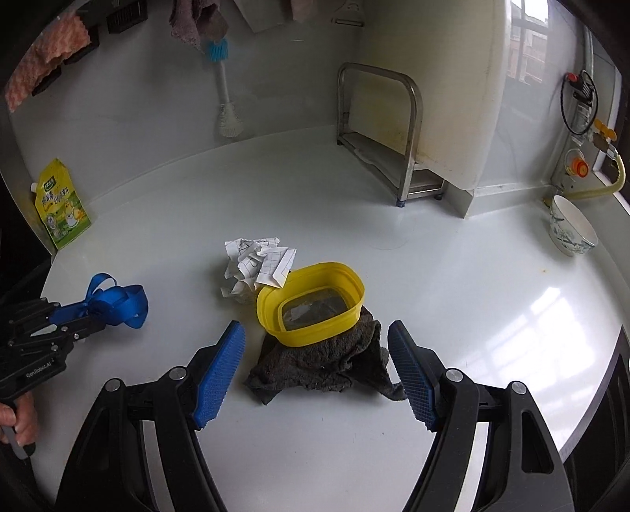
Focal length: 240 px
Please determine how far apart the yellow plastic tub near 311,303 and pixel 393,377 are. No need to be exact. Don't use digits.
Nine centimetres
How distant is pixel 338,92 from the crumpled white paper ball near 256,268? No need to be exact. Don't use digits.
Thirty-four centimetres
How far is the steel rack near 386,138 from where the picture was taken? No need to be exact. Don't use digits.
Twenty-eight centimetres
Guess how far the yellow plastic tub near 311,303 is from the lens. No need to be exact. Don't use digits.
Nineteen centimetres
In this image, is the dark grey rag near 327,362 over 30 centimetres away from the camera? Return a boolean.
False
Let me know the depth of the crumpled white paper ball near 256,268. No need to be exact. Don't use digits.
Nineteen centimetres
